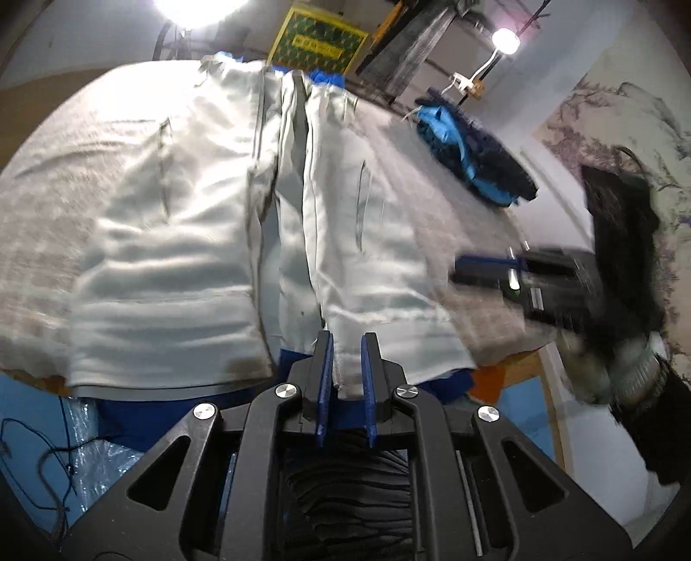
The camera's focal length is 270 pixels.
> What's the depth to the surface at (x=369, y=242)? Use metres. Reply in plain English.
0.237 metres, roughly.
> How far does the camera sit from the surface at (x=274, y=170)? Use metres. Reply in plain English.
0.221 metres or so.
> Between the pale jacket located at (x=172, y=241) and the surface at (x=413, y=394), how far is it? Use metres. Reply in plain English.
I'd say 0.148 metres.
